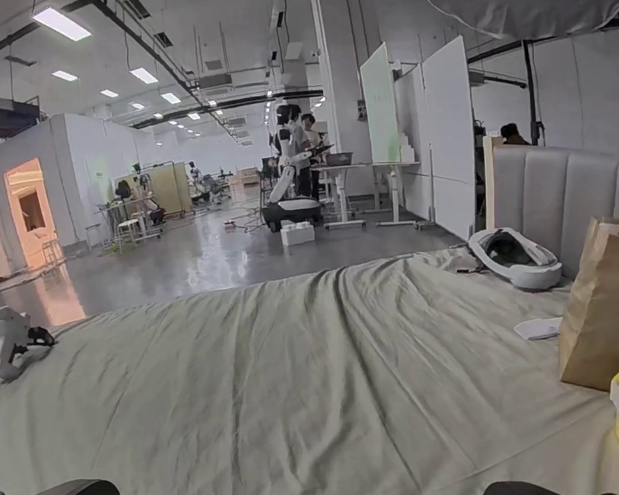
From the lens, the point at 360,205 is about 5.33 m away.
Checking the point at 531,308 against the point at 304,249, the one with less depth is the point at 531,308.
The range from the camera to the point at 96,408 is 0.47 m.
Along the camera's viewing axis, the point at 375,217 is 4.41 m out.
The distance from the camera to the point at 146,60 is 6.08 m.
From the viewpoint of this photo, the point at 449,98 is 2.69 m away.
